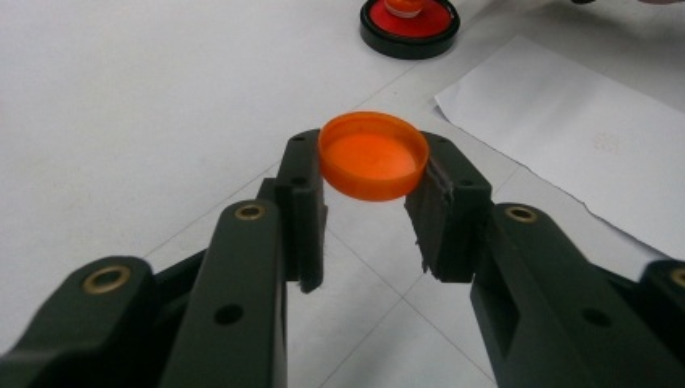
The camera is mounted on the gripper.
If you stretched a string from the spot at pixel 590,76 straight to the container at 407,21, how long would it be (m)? 0.125m
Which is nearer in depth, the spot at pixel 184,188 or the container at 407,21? The spot at pixel 184,188
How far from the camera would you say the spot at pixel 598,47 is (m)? 0.245m
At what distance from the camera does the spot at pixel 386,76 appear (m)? 0.225m
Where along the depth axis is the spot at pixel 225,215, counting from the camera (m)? 0.076m
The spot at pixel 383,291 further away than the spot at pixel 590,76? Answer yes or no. No
